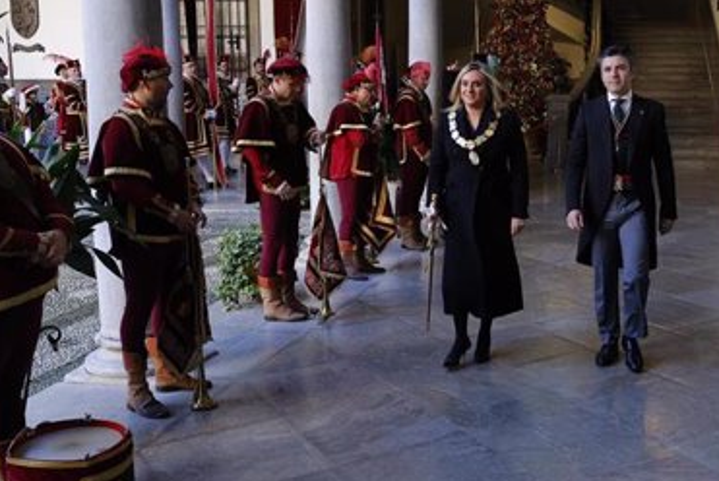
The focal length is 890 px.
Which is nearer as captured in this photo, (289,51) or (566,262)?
(566,262)

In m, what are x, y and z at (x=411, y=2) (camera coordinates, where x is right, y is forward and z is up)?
(0.64, 10.77, 2.90)

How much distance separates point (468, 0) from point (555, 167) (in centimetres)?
841

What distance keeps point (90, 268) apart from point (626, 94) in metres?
2.75

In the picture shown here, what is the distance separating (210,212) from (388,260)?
319cm

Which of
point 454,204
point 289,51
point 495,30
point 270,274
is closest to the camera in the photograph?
point 454,204

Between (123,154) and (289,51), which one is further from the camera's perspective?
(289,51)

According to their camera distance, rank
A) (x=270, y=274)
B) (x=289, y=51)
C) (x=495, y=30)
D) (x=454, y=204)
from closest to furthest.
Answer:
(x=454, y=204) → (x=270, y=274) → (x=289, y=51) → (x=495, y=30)

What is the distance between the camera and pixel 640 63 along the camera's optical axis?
1761 centimetres

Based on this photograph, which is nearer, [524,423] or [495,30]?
[524,423]

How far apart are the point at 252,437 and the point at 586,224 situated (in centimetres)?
203

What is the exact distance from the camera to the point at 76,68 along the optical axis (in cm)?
1217

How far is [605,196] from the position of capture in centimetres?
456

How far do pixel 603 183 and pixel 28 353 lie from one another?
9.23ft

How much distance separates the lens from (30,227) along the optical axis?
313cm

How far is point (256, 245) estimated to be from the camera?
6.23 meters

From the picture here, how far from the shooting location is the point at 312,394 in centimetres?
451

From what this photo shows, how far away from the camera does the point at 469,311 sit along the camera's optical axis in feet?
15.6

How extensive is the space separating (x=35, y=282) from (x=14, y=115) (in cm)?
327

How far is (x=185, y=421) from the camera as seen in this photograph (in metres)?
4.26

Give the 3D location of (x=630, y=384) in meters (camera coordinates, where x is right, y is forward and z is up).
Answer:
(1.38, 4.44, -0.74)

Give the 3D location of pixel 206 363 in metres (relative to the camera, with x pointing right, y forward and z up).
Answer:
(-0.82, 5.06, -0.67)

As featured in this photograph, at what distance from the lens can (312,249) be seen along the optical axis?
5979 mm
